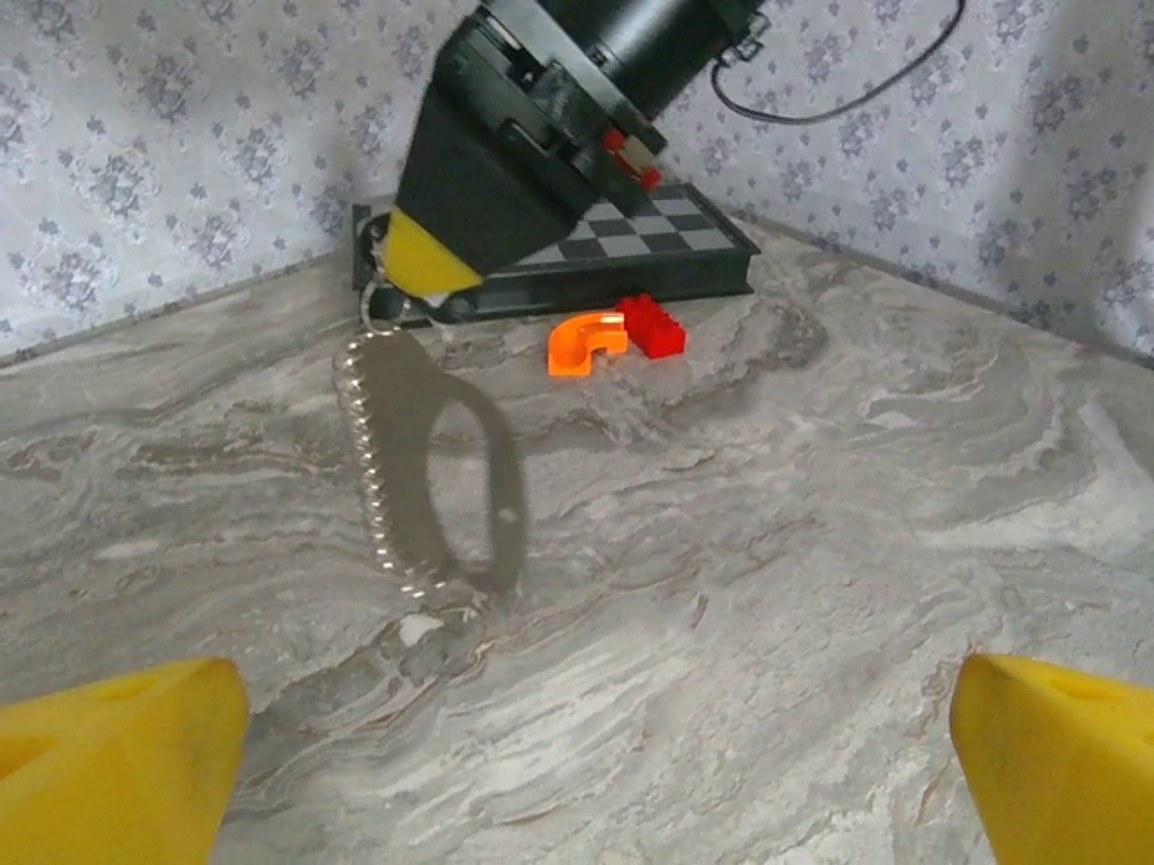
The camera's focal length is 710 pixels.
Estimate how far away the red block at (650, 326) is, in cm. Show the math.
Physical size ≈ 3.5 cm
Edges: (635, 342), (666, 312)
Apparent size = √((666 - 635)² + (342 - 312)²) = 43 px
Depth = focal length · physical size / apparent size = 710 · 3.5 / 43 = 57.8 cm
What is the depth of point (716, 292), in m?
0.65
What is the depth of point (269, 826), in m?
0.29
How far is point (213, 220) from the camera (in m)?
0.63
